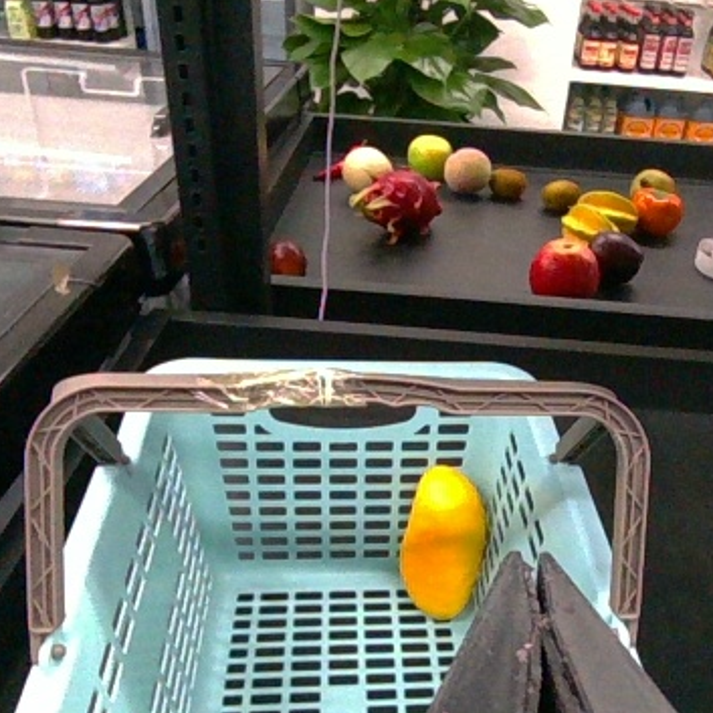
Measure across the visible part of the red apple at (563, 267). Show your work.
Real size ≈ 9.4 cm
Edge pixels: (532, 265), (598, 270)
Apparent size = √((598 - 532)² + (270 - 265)²) = 66 px
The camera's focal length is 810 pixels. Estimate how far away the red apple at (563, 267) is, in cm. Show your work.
Depth = focal length · real size / apparent size = 810 · 9.4 / 66 = 115.4 cm
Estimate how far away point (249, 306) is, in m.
0.956
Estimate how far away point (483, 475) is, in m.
0.650
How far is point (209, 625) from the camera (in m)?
0.621
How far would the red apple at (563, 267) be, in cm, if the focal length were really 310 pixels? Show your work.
Depth = focal length · real size / apparent size = 310 · 9.4 / 66 = 44.2 cm
